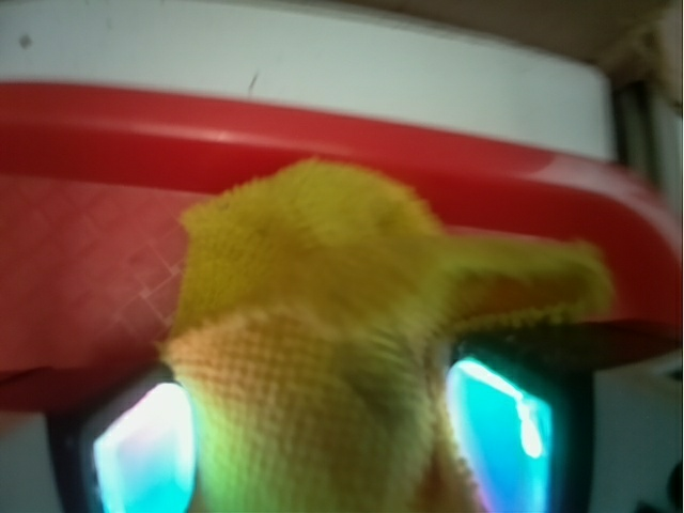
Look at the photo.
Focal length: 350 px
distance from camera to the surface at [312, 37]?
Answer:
Approximately 119 millimetres.
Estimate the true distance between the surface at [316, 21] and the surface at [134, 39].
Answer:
Approximately 62 millimetres.
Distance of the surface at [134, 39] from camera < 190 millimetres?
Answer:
Yes.
